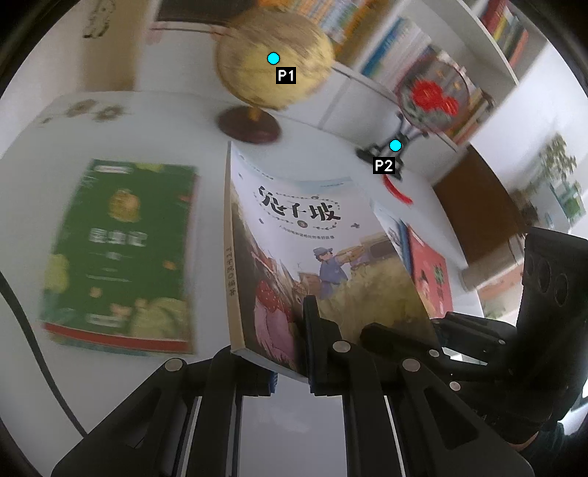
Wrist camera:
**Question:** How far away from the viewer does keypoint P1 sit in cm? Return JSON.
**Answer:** {"result_cm": 23.3}

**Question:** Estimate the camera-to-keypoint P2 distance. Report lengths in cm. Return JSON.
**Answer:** {"result_cm": 50.9}

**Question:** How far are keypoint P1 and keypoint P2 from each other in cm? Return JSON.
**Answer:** {"result_cm": 40.6}

